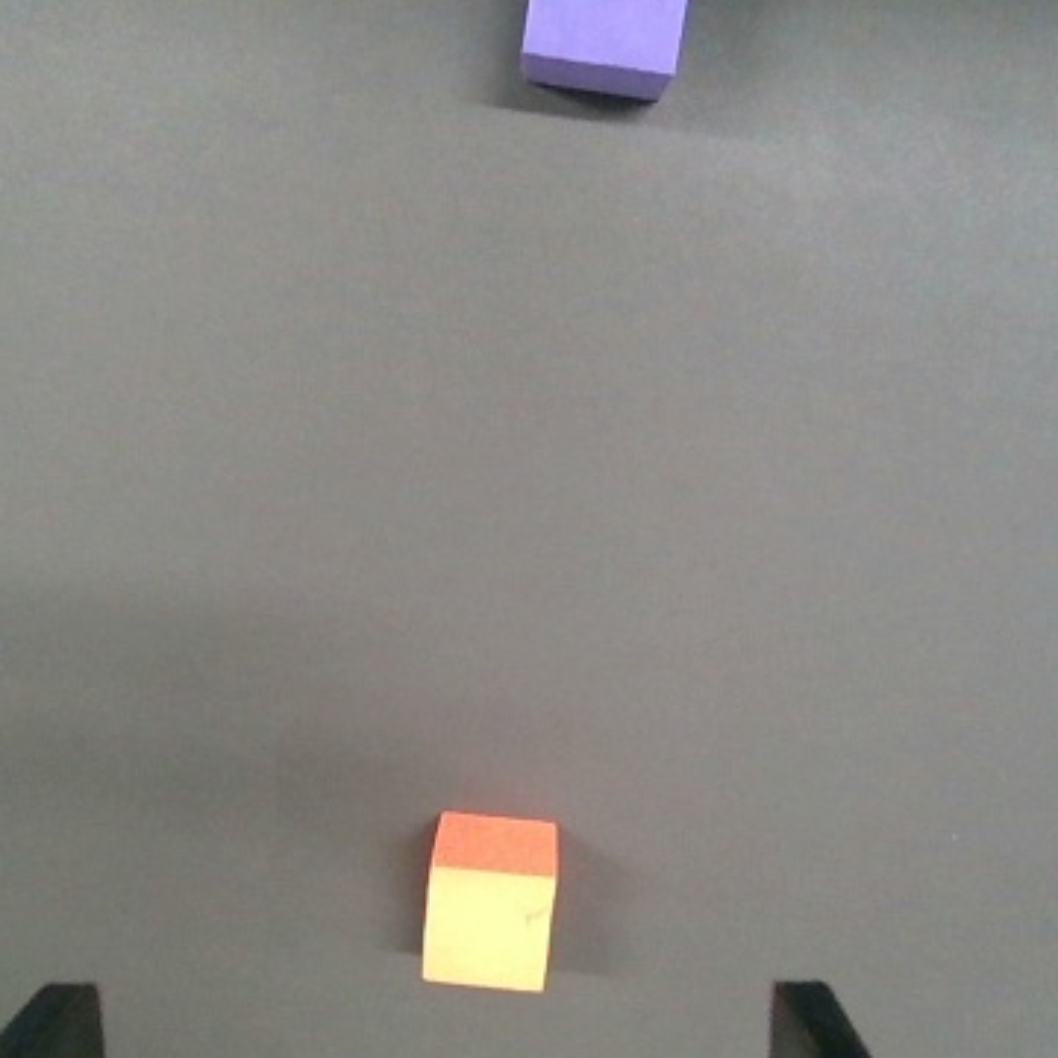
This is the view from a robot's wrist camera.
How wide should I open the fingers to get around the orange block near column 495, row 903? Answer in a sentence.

The physical width of the orange block near column 495, row 903 comes out to 6.1 centimetres.

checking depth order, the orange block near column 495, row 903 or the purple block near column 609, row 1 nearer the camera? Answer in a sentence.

Between the orange block near column 495, row 903 and the purple block near column 609, row 1, the lens is nearest to the purple block.

